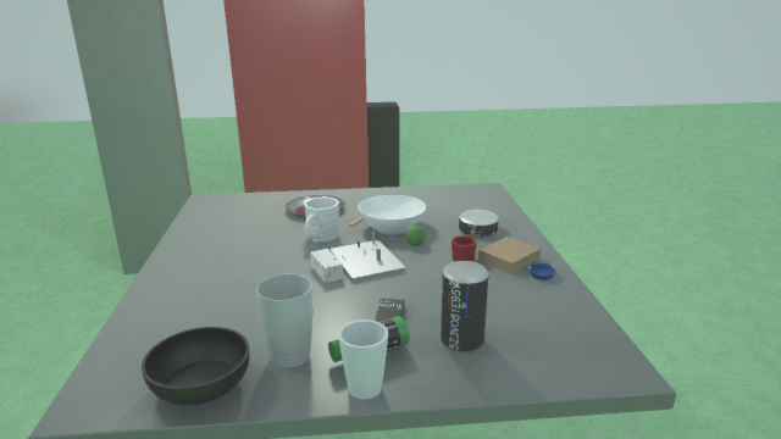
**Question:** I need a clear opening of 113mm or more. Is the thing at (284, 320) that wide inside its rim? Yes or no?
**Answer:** no

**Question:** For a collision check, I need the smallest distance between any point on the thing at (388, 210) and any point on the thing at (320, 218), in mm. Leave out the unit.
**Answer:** 45

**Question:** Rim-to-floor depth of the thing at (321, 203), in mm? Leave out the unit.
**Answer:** 72

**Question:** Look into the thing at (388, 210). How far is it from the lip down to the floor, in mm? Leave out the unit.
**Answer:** 45

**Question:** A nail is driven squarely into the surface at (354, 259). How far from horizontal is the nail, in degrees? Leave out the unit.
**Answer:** 90

